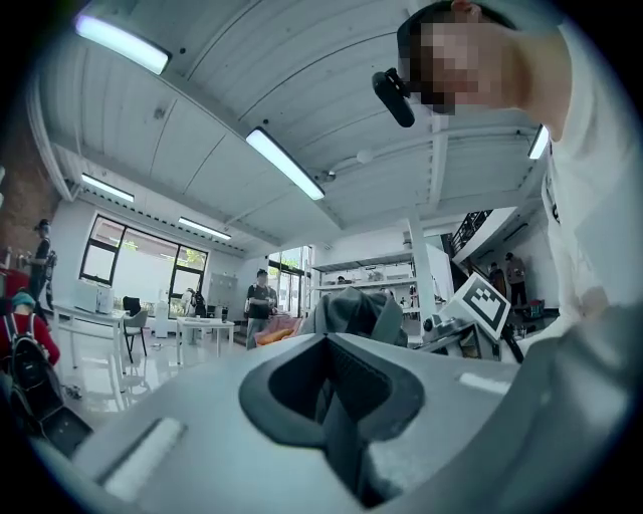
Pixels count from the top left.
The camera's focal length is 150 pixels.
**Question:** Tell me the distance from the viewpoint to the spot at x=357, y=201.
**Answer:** 2.60 meters.

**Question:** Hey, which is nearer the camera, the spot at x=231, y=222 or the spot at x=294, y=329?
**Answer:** The spot at x=294, y=329.

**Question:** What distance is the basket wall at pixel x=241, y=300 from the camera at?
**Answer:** No basket wall in this image.

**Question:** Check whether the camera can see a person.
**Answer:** Yes.

